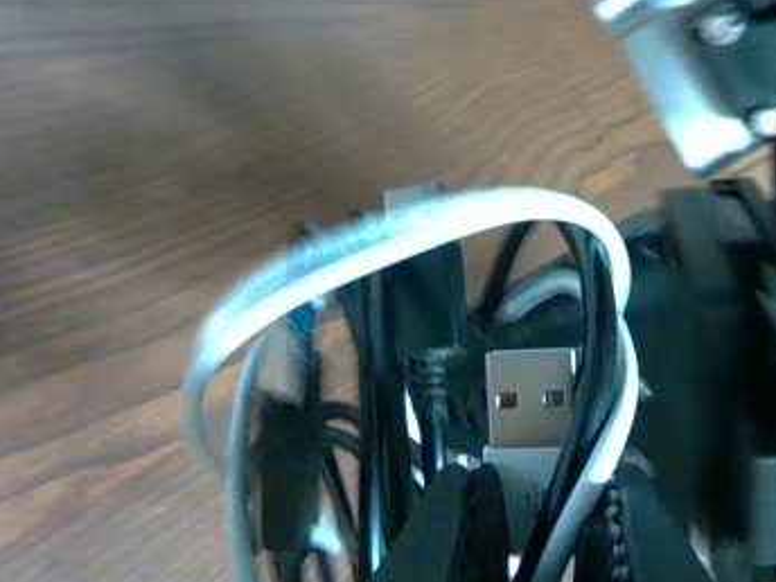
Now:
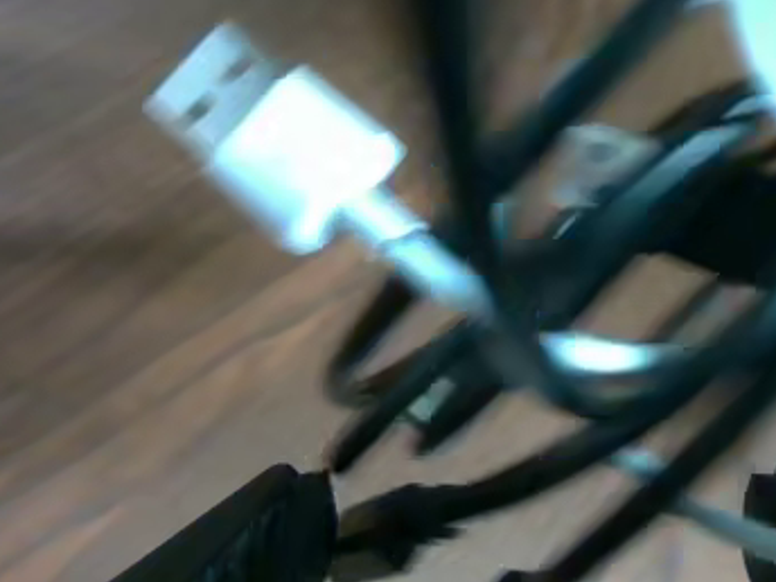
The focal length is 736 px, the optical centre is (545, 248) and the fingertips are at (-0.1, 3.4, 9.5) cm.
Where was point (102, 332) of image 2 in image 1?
out of view
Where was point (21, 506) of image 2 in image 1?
out of view
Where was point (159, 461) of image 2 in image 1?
out of view
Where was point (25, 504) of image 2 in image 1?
out of view
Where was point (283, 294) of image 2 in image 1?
[130, 423]
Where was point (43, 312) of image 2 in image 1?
out of view
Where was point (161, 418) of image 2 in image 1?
out of view
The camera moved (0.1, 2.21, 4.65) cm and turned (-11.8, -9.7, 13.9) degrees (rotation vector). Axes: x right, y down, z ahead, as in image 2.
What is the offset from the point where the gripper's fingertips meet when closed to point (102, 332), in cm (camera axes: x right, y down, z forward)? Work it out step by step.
In image 1: out of view, so can't triangulate
Depth by eye ≈ 26.5 cm
Right of the camera ≈ -16.1 cm
Down from the camera ≈ 3.1 cm
From the fingertips = (right, down, depth) − fingertips = (-16.1, 3.1, 26.5) − (-0.1, 3.4, 9.5) = (-16.0, -0.3, 17.0) cm
If I closed now, would that point be between the fingertips? no
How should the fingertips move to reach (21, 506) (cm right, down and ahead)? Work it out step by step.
In image 1: out of view, so can't triangulate
Depth by eye ≈ 23.3 cm
Right of the camera ≈ -16.8 cm
Down from the camera ≈ 8.3 cm
From the fingertips = (right, down, depth) − fingertips = (-16.8, 8.3, 23.3) − (-0.1, 3.4, 9.5) = (-16.7, 4.9, 13.8) cm
If I closed now, would that point be between the fingertips? no
